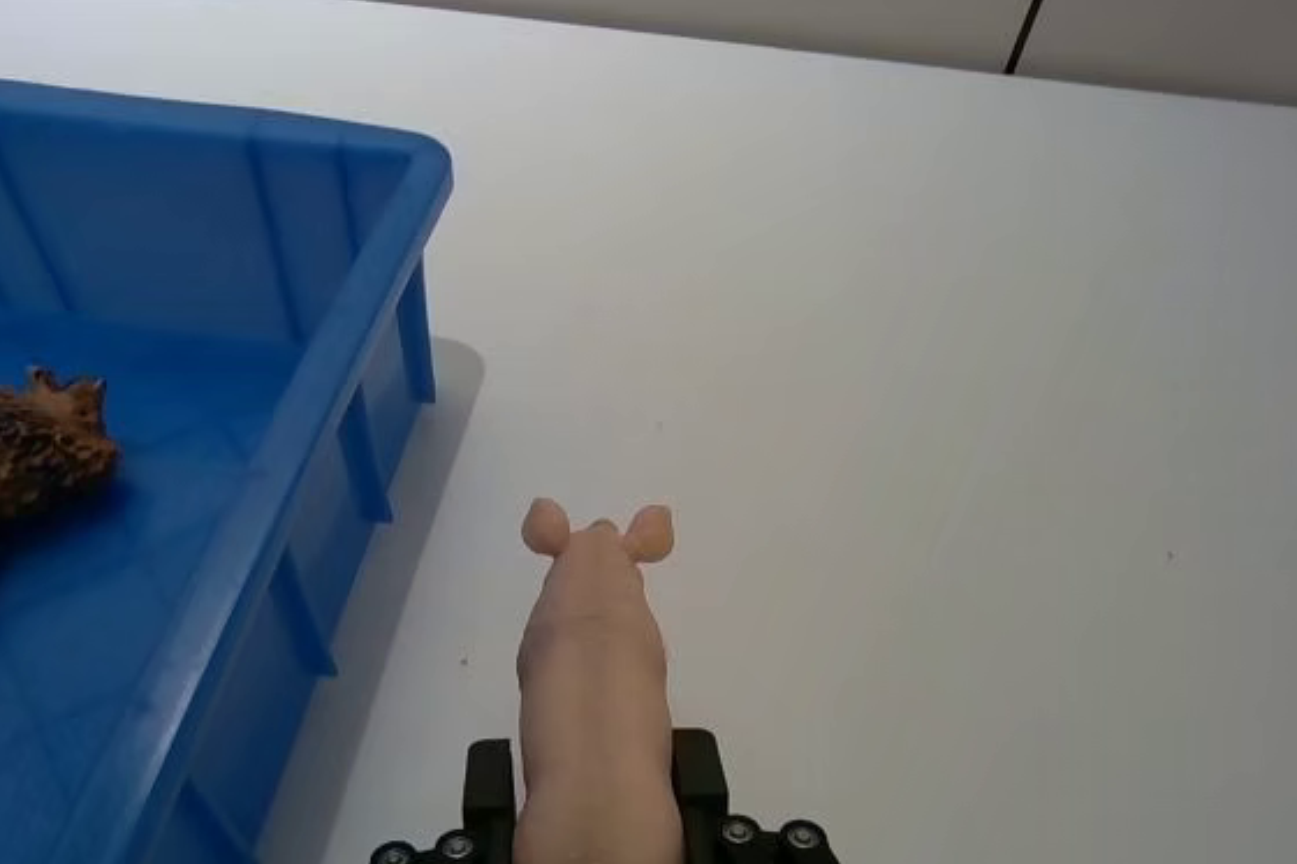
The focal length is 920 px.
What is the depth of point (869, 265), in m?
0.329
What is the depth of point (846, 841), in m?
0.197
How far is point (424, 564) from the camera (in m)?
0.238
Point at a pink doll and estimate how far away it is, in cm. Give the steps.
Position in the image: (589, 675)
Endpoints: (519, 723), (670, 723)
Size in pixels = 670 - 519 = 151 px
Real size ≈ 2.7 cm
Distance = focal length · real size / size in pixels = 920 · 2.7 / 151 = 16.5 cm
